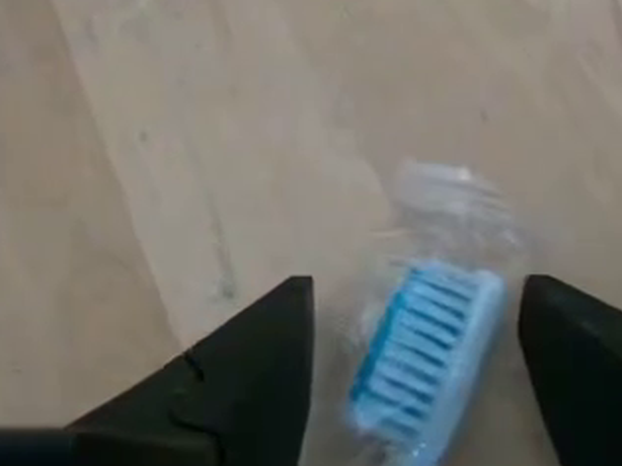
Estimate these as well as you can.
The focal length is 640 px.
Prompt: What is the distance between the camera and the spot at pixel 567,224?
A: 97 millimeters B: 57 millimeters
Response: A

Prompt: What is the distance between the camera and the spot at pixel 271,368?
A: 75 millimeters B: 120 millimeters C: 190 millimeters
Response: A

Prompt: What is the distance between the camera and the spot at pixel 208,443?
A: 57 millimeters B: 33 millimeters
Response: A

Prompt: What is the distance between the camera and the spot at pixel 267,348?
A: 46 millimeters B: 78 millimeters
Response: B

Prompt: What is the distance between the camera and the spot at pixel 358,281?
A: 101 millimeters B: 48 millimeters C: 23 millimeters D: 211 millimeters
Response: A

